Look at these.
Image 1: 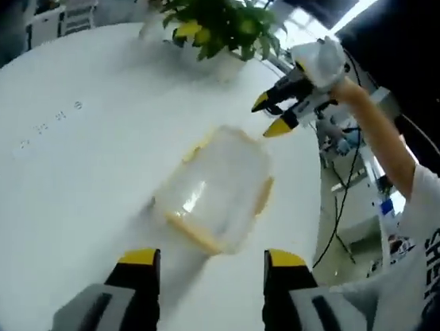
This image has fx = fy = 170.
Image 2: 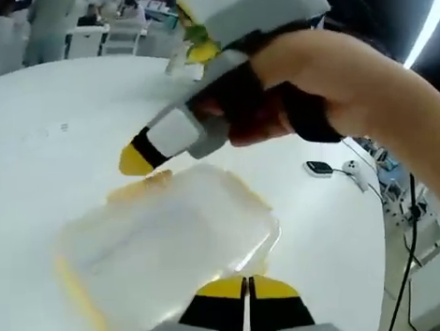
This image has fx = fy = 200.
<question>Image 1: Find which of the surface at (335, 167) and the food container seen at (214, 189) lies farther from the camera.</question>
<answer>the surface at (335, 167)</answer>
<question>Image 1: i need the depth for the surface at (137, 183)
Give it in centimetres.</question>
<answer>about 21.1 cm</answer>
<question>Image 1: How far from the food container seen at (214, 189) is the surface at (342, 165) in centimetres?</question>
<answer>about 381.0 cm</answer>
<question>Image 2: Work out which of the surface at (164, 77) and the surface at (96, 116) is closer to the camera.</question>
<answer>the surface at (96, 116)</answer>
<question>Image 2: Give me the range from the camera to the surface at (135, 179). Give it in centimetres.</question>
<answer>about 24.6 cm</answer>
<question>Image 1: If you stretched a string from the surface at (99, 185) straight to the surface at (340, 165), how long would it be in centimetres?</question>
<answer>about 398.7 cm</answer>
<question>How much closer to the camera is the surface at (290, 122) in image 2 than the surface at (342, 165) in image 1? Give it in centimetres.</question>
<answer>282.8 cm</answer>
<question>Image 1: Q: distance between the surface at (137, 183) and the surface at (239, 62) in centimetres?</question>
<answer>about 40.4 cm</answer>
